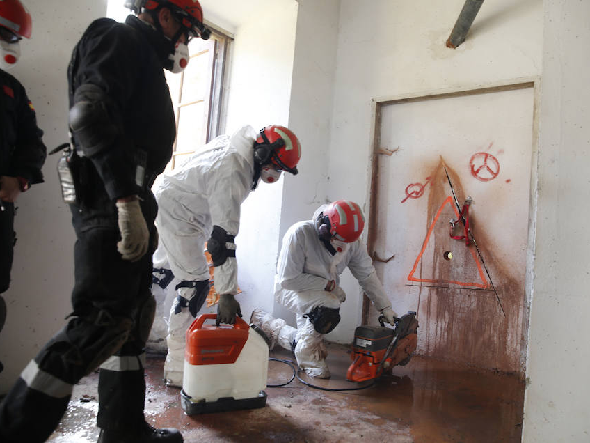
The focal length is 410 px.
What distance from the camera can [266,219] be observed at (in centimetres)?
415

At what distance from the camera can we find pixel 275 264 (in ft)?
13.3

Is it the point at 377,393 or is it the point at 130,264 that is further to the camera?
the point at 377,393

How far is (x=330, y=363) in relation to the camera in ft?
11.3

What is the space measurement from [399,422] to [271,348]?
5.08ft

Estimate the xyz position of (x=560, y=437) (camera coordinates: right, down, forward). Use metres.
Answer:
(1.06, 0.86, 1.65)

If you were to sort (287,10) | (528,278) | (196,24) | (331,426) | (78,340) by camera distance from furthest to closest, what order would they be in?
(287,10) → (528,278) → (331,426) → (196,24) → (78,340)

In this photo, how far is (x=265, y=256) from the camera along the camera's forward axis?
4.15m

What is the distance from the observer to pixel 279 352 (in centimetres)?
366

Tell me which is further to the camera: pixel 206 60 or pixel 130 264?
pixel 206 60

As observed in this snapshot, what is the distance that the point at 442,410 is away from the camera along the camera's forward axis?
252 cm

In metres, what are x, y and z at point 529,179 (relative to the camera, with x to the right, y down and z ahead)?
(1.95, -0.35, 3.43)

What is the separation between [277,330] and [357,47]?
3036mm

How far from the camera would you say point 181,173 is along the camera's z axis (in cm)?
266

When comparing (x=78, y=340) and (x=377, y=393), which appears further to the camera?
(x=377, y=393)

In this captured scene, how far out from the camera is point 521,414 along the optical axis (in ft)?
8.31

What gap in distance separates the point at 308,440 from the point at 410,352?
1.53 meters

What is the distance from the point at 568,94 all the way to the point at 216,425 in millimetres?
2211

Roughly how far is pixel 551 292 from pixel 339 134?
3086 millimetres

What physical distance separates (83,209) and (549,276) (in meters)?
1.80

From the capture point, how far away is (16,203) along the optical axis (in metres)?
2.23

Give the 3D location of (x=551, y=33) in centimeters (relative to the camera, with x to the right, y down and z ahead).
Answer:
(109, -80, 175)

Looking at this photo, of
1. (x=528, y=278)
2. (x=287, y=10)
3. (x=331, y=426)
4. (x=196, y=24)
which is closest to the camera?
(x=196, y=24)
